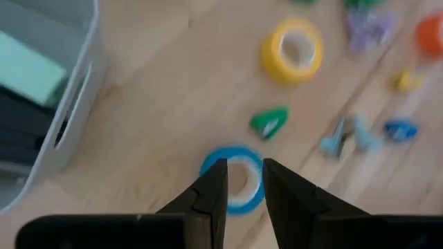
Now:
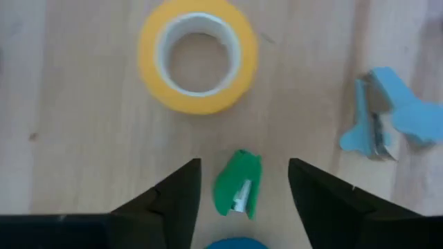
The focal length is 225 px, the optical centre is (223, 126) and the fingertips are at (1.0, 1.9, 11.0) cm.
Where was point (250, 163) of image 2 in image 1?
[283, 112]
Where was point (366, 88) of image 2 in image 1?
[345, 122]
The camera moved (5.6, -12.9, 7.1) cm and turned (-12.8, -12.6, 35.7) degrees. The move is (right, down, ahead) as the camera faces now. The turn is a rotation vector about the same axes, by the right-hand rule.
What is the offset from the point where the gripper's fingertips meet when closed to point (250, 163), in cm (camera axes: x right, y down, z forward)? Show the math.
Same point in image 1: (283, 112)
Lens distortion: small
Without the rotation = (283, 112) rotated by (12.8, 12.6, -35.7) degrees = (303, 5)
Disparity in y = 5 - 163 = -158 px
Pixels from centre = 5 - 126 = -121 px
Depth = (focal length * move down - pixels from centre * move ahead) / disparity = (225 * (-12.9) - (-121) * 7.1) / (-158) = (-2902.5 - (-859.1)) / (-158) = -2043.4 / (-158) = 12.9 cm
Right of the camera = (x - centre x) * depth / focal length = (250 - 223) * 12.9 / 225 = 1.5 cm
Down from the camera = (y - centre y) * depth / focal length = (163 - 126) * 12.9 / 225 = 2.1 cm
From the fingertips = (right, down, depth) - fingertips = (1.5, 2.1, 12.9) - (1.0, 1.9, 11.0) = (0.5, 0.2, 1.9) cm
Between the fingers? no
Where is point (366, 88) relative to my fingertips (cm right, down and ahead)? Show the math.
Same point in image 1: (345, 122)
Lens distortion: small
Without the rotation = (345, 122) rotated by (12.8, 12.6, -35.7) degrees = (378, -37)
Disparity in y = -37 - 88 = -125 px
Pixels from centre = -37 - 126 = -163 px
Depth = (focal length * move down - pixels from centre * move ahead) / disparity = (225 * (-12.9) - (-163) * 7.1) / (-125) = (-2902.5 - (-1157.3)) / (-125) = -1745.2 / (-125) = 14.0 cm
Right of the camera ≈ 9.1 cm
Down from the camera ≈ -2.4 cm
From the fingertips = (right, down, depth) - fingertips = (9.1, -2.4, 14.0) - (1.0, 1.9, 11.0) = (8.1, -4.3, 3.0) cm
Between the fingers? no
